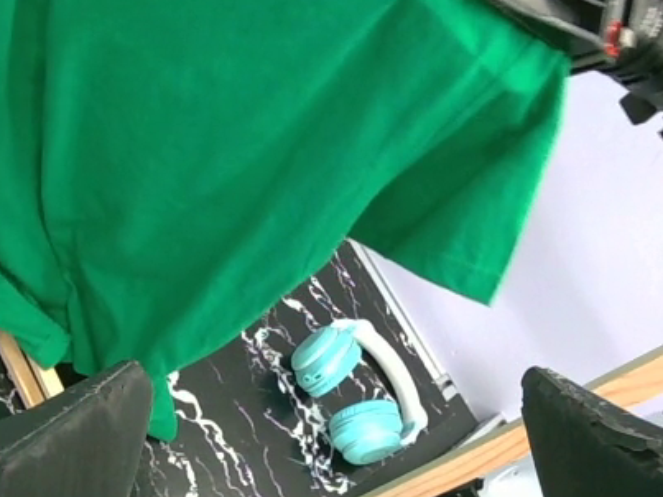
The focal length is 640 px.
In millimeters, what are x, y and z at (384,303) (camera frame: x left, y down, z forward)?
(-79, 83, 957)

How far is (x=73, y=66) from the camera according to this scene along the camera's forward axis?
0.36 metres

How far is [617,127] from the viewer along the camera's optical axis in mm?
821

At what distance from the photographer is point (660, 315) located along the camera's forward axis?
0.82 meters

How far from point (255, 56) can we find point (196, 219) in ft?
0.34

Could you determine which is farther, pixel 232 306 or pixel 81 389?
pixel 232 306

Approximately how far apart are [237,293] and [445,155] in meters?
0.15

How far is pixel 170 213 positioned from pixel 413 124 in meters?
0.15

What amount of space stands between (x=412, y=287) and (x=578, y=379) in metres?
0.29

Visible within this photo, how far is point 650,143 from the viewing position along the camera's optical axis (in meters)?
0.80

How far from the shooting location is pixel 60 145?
39.0cm

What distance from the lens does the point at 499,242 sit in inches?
15.27

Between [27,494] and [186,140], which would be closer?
[27,494]

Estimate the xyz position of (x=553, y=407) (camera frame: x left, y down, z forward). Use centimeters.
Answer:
(-4.5, 3.3, 12.8)

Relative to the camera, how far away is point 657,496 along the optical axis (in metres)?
0.09

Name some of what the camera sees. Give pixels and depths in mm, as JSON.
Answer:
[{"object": "shirt", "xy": [198, 102], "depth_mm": 357}]

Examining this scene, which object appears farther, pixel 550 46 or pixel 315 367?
pixel 315 367

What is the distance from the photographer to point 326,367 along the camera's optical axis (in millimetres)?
718
